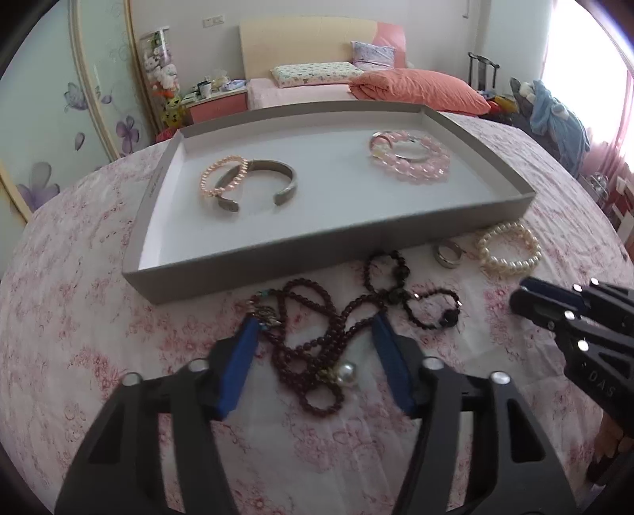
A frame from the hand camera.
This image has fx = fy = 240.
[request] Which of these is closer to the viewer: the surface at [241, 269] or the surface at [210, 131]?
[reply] The surface at [241, 269].
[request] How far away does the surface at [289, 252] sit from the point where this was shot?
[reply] It's roughly 12 cm from the lens.
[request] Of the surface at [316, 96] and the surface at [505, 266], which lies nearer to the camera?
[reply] It looks like the surface at [505, 266] is nearer.
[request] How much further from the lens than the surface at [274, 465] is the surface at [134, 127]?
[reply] 113 cm farther.
